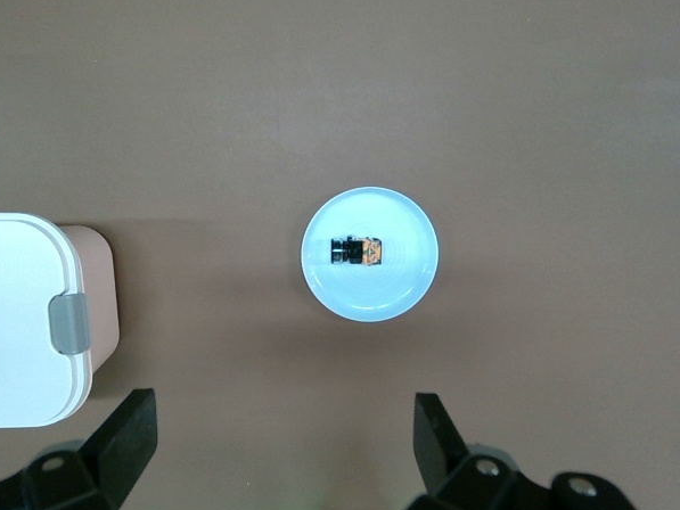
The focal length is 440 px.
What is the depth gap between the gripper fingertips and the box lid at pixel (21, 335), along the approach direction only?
Around 30.9cm to go.
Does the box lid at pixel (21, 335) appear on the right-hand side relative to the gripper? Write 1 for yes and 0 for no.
0
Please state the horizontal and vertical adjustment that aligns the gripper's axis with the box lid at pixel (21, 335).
Go 31.1cm left and 7.7cm down.
